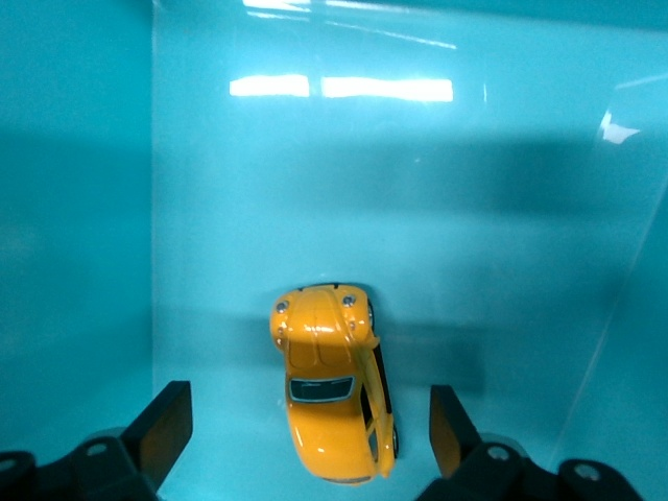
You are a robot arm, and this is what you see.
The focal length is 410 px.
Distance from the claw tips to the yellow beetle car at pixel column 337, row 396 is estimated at 11 mm.
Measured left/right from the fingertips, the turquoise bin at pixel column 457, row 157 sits 61 mm to the right.
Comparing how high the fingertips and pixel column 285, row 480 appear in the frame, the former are higher.
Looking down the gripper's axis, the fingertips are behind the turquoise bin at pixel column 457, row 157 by 14 mm.
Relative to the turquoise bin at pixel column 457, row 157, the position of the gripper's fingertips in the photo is lower.
